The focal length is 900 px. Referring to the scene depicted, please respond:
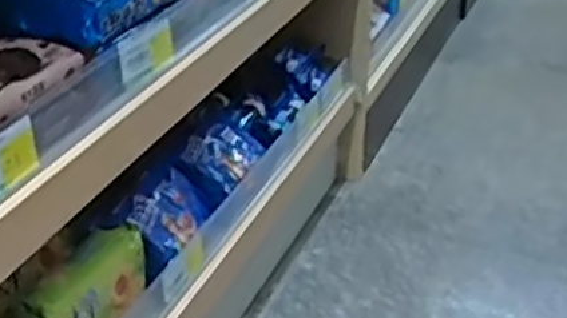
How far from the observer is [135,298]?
0.78m

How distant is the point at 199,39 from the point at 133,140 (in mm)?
108

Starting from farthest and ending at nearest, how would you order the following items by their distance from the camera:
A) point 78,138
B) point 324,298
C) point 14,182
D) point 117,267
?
point 324,298 → point 117,267 → point 78,138 → point 14,182

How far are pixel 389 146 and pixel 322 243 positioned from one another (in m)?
0.28

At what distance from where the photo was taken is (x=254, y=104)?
1.17m

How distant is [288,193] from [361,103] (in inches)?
6.86

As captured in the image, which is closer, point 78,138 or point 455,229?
point 78,138

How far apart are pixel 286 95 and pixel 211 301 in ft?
1.01

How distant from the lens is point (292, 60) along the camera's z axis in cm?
126.7

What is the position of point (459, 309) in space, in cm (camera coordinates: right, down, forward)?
(22.3, 19.2, 115.4)

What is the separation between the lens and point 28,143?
55.6 cm

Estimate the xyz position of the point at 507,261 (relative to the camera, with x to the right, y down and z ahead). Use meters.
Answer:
(0.292, 0.134, 1.190)

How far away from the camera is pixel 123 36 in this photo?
67.4 centimetres

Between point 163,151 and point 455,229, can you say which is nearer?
point 163,151

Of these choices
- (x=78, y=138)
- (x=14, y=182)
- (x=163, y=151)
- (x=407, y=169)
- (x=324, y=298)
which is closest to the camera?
(x=14, y=182)

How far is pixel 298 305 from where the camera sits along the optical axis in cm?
112.2

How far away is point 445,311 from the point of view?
1.14 m

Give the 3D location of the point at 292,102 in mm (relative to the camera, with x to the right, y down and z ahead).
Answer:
(11, -74, 1169)

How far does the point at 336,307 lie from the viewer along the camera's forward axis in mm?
1084

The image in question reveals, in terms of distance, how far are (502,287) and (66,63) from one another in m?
0.74

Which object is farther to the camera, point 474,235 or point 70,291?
point 474,235

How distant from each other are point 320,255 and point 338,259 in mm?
26

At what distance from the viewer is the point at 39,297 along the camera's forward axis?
2.233ft
